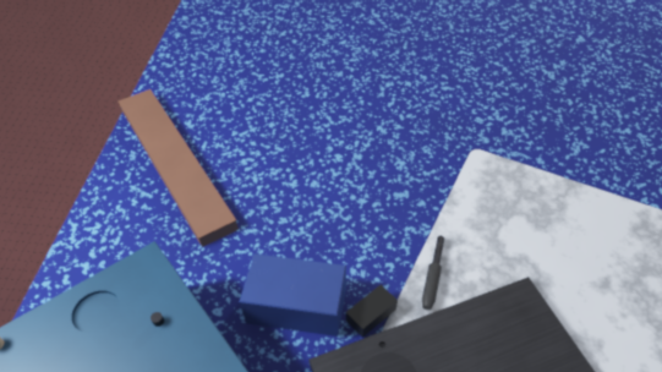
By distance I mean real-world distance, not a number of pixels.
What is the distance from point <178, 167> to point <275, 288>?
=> 0.171 meters
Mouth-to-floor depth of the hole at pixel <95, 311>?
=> 0.003 meters
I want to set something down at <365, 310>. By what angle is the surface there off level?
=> 0°
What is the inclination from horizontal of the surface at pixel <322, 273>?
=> 0°
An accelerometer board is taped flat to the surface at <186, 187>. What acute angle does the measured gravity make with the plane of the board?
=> 90°
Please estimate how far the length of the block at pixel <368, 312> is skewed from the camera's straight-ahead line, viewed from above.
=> 51°
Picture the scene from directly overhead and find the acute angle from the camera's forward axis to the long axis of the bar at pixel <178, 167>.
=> 30°
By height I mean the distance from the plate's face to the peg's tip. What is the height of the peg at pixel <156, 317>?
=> 0.006 meters
